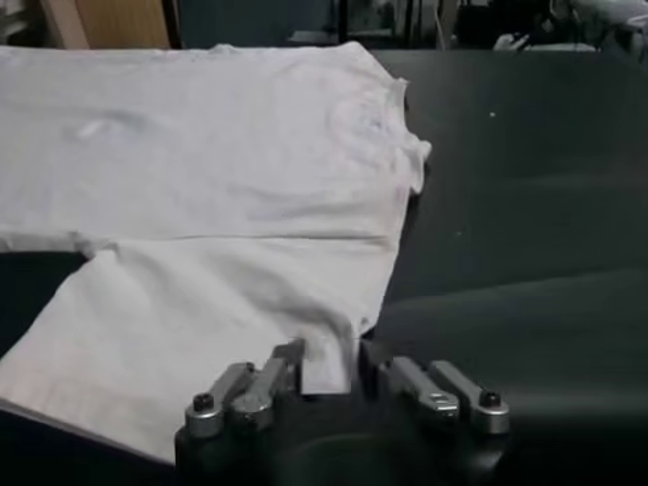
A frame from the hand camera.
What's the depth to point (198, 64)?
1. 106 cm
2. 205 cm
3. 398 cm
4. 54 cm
4

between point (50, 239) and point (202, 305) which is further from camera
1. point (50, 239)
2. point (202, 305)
1

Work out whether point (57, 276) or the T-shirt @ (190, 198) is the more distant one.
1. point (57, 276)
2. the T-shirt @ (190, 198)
2

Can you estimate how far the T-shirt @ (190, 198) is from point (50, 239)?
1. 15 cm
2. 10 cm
2

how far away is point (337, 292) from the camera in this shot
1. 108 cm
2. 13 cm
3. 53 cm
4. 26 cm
4

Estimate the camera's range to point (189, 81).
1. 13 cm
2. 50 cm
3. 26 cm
2

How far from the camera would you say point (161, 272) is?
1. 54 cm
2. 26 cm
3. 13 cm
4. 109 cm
2

